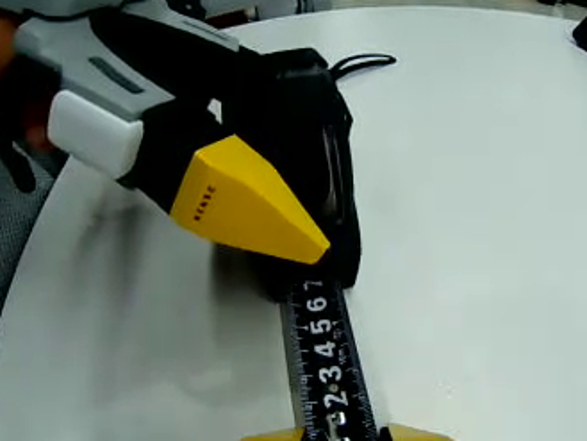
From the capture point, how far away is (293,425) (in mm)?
122

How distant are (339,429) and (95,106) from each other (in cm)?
12.5

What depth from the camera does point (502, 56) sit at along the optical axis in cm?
31.6

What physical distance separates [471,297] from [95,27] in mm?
198

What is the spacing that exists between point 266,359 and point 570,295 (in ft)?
0.455

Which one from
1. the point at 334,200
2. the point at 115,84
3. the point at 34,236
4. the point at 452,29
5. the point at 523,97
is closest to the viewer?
the point at 115,84

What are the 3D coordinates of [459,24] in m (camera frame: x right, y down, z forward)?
(0.195, -0.247, 0.390)

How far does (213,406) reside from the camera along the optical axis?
5.18 inches

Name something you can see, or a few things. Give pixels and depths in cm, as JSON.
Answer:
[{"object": "blade", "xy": [323, 368], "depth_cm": 11.8}, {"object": "tape measure", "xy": [329, 141], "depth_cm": 13.1}]

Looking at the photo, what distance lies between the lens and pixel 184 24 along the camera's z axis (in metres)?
0.170

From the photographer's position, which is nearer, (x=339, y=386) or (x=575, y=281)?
(x=339, y=386)

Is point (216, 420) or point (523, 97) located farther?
point (523, 97)

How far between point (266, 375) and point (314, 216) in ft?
0.209

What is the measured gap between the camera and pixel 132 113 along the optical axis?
10.4 cm

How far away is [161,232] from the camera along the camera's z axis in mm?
202

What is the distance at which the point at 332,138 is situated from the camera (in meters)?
0.132

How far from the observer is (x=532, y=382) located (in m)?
0.115

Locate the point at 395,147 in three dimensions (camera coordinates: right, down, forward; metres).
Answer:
(0.061, -0.046, 0.224)
